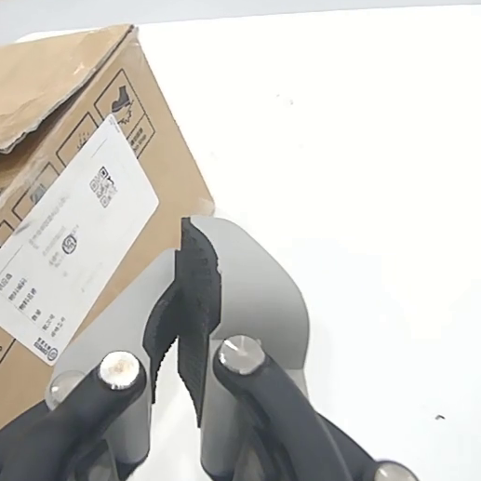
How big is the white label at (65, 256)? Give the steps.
Physical size ≈ 12.4 cm
Endpoints: (6, 330), (140, 165)
Apparent size = sqrt((140 - 6)^2 + (330 - 165)^2) = 213 px
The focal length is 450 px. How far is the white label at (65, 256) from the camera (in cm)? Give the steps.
Depth = focal length * physical size / apparent size = 450 * 12.4 / 213 = 26.2 cm
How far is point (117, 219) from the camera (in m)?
0.274
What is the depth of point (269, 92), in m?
0.450
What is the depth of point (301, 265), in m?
0.314
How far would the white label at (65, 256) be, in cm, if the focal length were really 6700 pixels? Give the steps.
Depth = focal length * physical size / apparent size = 6700 * 12.4 / 213 = 390.0 cm
